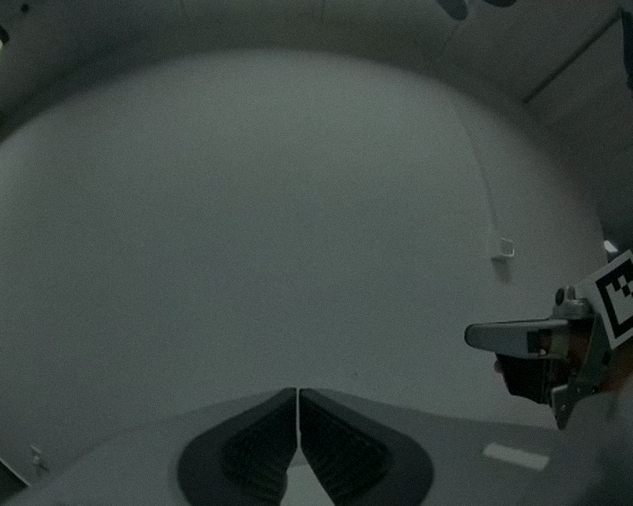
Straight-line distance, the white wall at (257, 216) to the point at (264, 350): 326 mm.
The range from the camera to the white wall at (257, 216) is 512 mm.
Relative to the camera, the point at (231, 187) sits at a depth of 523 mm.
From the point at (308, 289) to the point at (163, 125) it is 711 mm.
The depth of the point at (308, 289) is 483 mm.
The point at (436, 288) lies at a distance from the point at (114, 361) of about 896 mm.
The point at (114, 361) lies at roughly 350 mm from the camera.
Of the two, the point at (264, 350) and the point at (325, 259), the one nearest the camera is the point at (264, 350).
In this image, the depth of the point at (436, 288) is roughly 536 mm.
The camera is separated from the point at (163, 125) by 552 mm.
